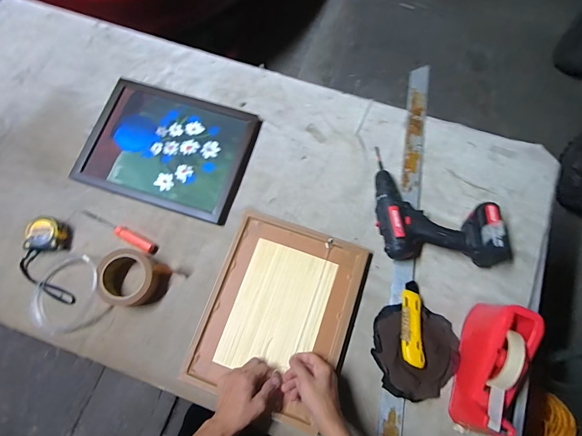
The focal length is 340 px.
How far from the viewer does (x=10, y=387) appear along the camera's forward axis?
124.4 centimetres

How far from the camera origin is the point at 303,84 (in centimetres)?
78.1

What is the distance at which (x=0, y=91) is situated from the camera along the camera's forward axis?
0.769 meters

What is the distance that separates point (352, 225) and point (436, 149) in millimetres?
252

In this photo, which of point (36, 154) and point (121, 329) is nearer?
point (121, 329)

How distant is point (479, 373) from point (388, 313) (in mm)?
161

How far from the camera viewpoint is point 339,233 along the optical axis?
2.260 feet

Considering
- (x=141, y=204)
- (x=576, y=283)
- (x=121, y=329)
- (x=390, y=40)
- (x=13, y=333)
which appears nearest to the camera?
(x=121, y=329)

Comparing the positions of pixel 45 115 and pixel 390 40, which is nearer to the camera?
pixel 45 115

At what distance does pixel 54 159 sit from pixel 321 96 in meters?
0.595

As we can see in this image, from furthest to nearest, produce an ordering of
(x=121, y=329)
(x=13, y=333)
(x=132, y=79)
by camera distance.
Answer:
(x=13, y=333)
(x=132, y=79)
(x=121, y=329)

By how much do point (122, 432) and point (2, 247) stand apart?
886mm

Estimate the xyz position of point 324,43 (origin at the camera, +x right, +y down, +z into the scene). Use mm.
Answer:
(171, -902, 1771)

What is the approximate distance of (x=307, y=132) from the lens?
0.756 m

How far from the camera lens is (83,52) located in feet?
2.654

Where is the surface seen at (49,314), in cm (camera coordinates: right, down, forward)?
(-45.3, 18.1, 62.6)

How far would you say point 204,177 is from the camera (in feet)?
2.321

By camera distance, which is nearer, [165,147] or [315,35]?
[165,147]

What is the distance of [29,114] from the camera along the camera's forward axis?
76.1 centimetres

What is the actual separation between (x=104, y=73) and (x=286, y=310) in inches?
26.78

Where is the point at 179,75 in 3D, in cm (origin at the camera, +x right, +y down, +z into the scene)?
(-26.3, -33.7, 79.8)

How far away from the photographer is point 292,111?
30.26 inches

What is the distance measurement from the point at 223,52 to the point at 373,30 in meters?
0.851
